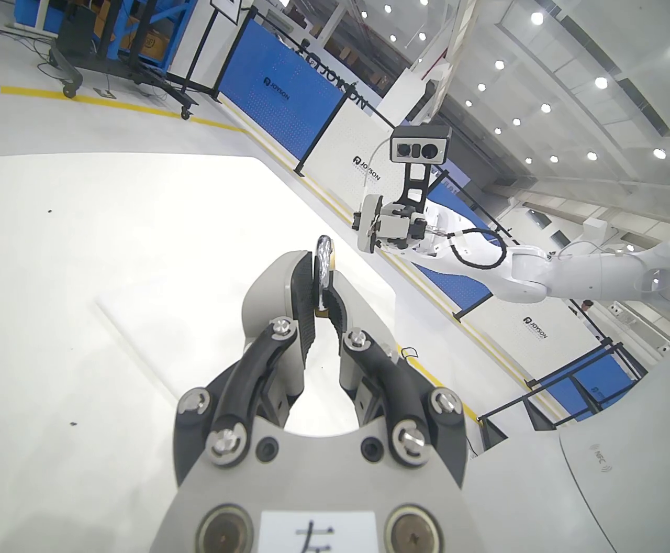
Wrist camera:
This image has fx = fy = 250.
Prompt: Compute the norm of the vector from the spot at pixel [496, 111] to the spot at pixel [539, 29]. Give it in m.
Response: 2.268 m or so.

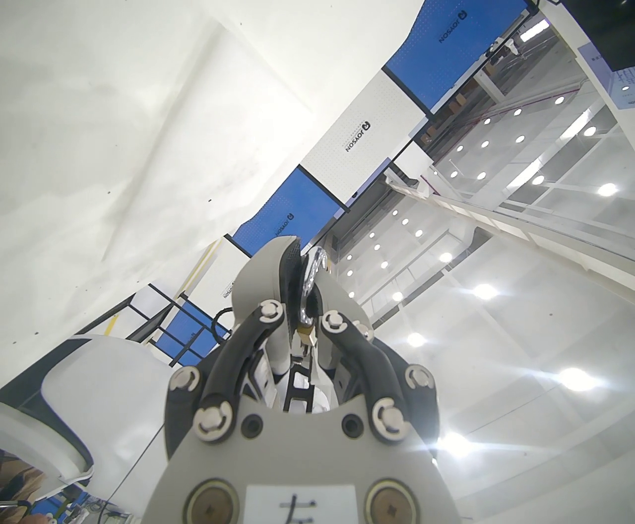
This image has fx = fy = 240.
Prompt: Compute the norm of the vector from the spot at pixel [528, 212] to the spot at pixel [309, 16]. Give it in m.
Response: 10.287 m or so.

